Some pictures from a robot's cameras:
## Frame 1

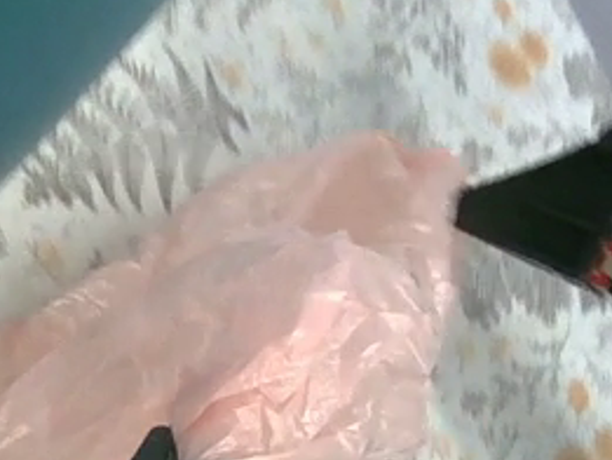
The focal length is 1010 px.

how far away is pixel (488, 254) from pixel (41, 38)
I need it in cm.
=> 44.1
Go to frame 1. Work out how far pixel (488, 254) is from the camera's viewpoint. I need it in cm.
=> 66.7
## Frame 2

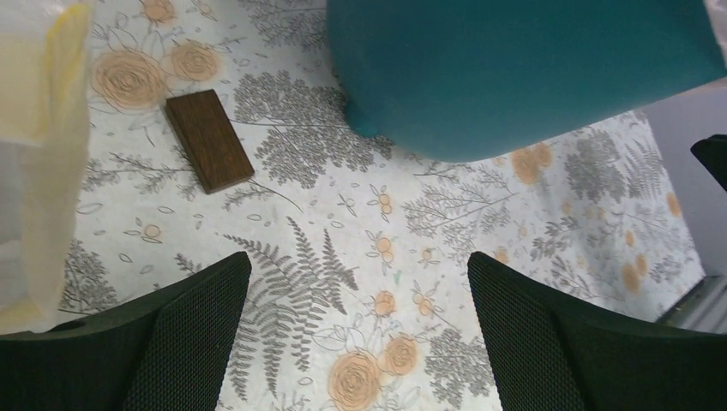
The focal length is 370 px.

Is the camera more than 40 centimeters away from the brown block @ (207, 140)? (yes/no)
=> No.
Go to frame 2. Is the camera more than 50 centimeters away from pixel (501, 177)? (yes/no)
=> No.
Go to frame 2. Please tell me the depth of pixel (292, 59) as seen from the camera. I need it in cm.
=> 28.1
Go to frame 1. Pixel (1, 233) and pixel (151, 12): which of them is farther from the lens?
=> pixel (1, 233)
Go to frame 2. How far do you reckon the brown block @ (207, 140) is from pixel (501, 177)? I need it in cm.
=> 28.2
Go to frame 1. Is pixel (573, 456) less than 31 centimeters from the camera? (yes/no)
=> No.
